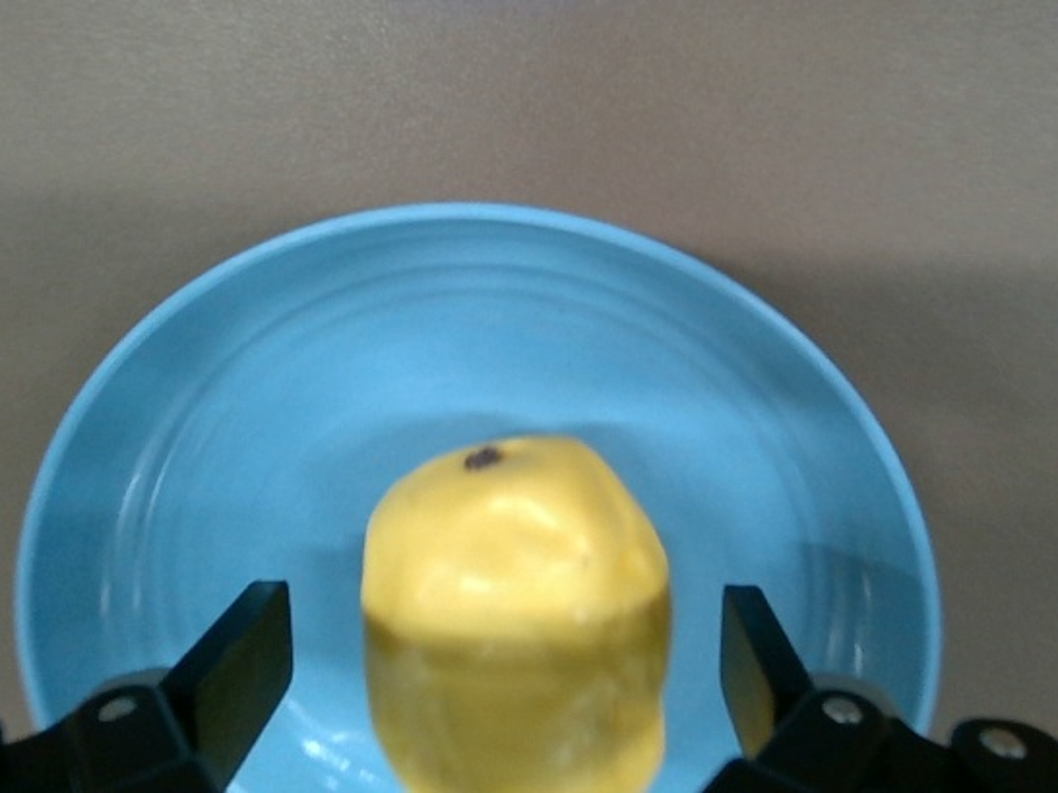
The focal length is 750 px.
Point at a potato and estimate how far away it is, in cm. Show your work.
Position in the image: (516, 609)
Edge pixels: (363, 614), (669, 614)
Size in pixels = 669 - 363 = 306 px
Physical size ≈ 5.7 cm
Distance from the camera = focal length * physical size / size in pixels = 750 * 5.7 / 306 = 14.0 cm
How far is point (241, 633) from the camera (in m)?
0.128
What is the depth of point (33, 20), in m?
0.161
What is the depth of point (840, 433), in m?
0.157
